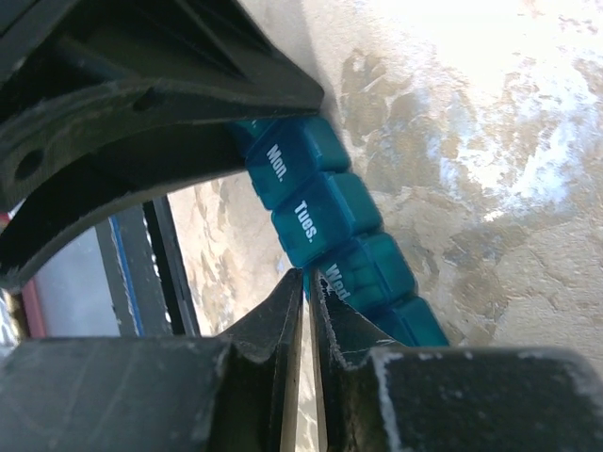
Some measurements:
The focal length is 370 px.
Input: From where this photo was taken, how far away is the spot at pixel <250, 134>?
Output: 0.165 metres
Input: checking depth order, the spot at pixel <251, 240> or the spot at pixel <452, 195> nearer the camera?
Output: the spot at pixel <452, 195>
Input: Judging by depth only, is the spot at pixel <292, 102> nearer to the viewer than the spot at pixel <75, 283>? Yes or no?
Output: yes
